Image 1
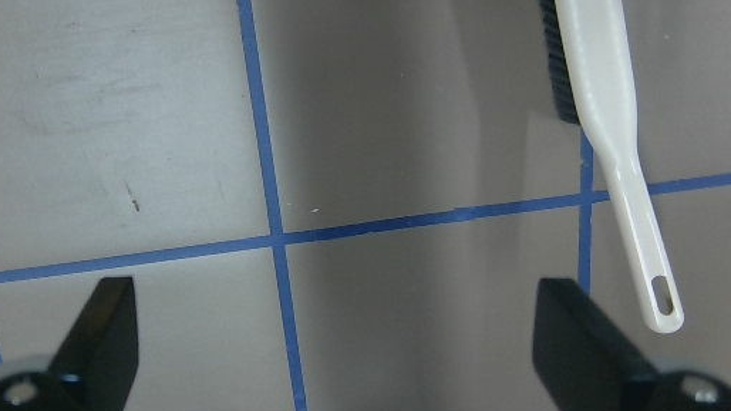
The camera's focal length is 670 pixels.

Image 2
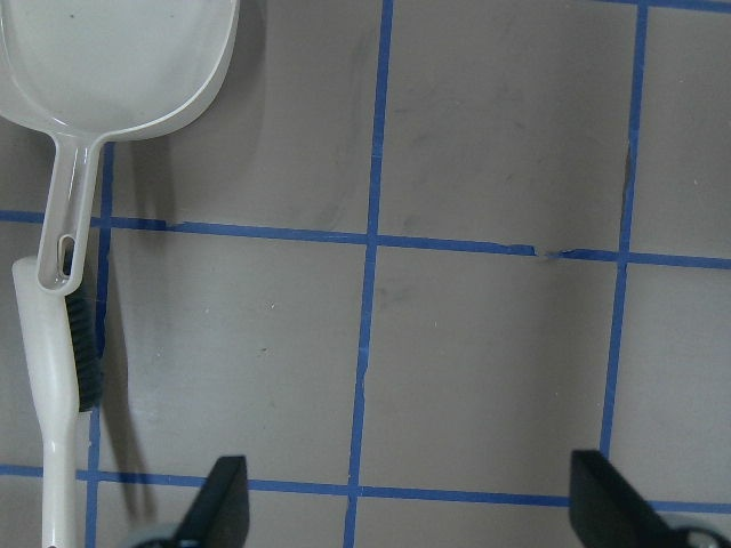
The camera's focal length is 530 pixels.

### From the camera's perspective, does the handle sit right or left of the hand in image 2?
left

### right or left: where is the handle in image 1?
right

